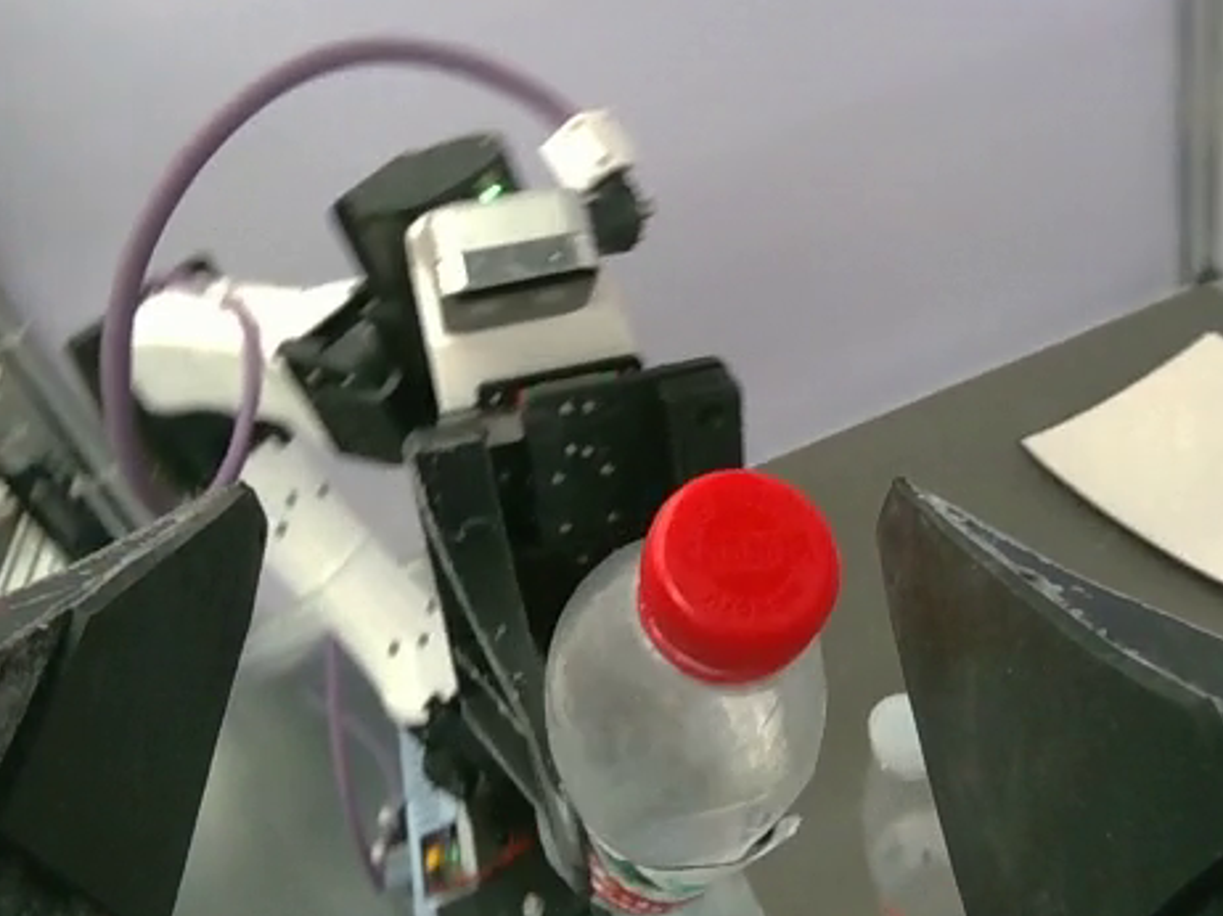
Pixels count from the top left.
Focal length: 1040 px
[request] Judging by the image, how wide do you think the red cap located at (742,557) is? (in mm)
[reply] 31 mm.
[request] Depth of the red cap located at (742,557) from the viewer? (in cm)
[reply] 16.3 cm.
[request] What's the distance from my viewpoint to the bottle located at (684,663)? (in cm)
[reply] 16.7 cm.
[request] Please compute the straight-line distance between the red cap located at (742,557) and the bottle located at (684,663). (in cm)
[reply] 2.0 cm.
